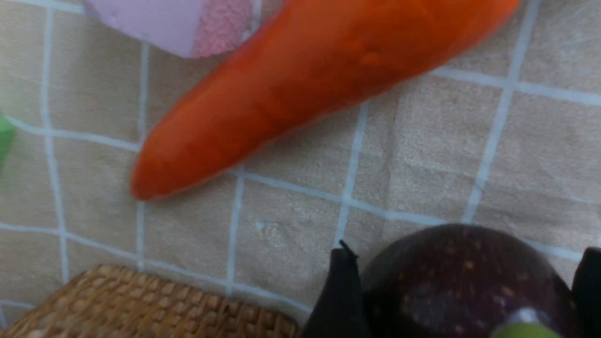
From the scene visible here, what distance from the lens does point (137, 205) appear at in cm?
16.7

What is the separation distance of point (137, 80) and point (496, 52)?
116 millimetres

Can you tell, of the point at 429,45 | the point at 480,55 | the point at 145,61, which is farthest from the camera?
the point at 145,61

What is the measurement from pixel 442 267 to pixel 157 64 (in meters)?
0.11

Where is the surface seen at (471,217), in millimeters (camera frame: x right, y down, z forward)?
(51, 13, 130)

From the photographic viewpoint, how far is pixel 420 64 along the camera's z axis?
0.307ft

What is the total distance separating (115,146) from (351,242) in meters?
0.10

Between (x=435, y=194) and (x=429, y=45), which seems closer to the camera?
(x=429, y=45)

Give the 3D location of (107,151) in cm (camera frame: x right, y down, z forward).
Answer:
(-7.5, -0.9, 16.3)

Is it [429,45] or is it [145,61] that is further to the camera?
[145,61]

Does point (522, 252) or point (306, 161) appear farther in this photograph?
point (306, 161)

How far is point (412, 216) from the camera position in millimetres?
135

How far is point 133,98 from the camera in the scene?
6.02 inches

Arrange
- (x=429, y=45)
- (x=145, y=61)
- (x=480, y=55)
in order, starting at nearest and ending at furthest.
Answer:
(x=429, y=45) < (x=480, y=55) < (x=145, y=61)

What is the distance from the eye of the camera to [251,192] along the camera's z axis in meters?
0.15

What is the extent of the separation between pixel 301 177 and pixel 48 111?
0.10 metres

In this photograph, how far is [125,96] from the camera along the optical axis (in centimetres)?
15.4

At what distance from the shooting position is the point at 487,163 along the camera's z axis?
0.12m

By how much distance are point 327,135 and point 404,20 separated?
0.177 feet

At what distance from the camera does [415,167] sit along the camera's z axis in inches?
5.15

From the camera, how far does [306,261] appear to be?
15.1cm

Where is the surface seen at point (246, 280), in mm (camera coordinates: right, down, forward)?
(-22, 40, 161)

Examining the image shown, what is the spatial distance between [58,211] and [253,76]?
0.403 ft
